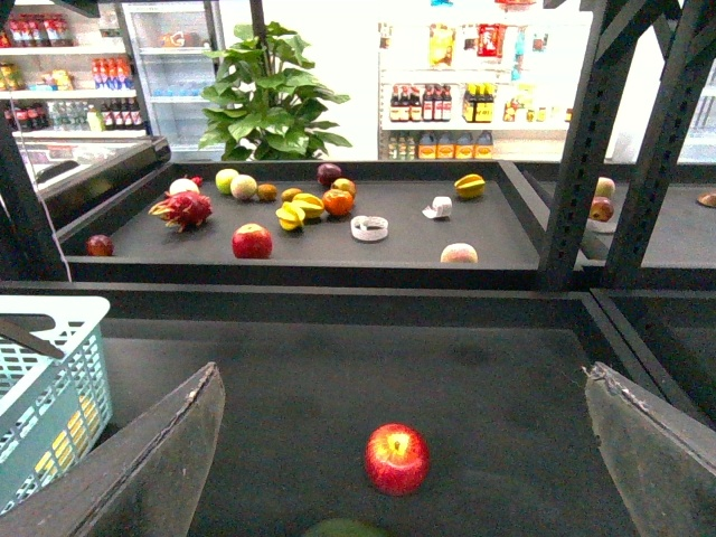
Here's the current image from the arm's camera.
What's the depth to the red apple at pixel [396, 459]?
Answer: 526 mm
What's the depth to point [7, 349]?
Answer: 579 mm
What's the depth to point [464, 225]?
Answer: 1203 mm
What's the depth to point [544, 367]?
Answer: 732 mm
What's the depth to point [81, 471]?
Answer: 66 mm
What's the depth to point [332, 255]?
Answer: 1090 mm
